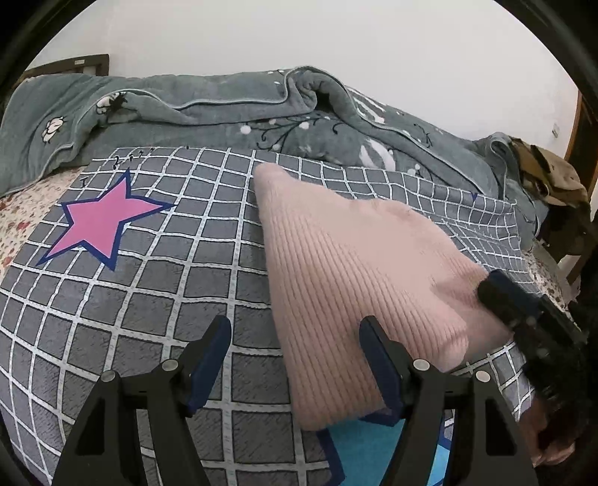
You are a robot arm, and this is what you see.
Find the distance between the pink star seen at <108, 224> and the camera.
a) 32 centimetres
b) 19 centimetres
b
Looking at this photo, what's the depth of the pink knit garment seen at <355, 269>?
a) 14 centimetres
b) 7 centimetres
a
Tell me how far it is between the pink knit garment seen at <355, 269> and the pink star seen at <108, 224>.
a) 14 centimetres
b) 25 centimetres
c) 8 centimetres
b
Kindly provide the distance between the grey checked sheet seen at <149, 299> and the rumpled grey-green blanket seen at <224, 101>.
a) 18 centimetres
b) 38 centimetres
b
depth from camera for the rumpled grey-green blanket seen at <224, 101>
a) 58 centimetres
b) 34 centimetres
b
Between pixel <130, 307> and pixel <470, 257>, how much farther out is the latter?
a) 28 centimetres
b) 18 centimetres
b
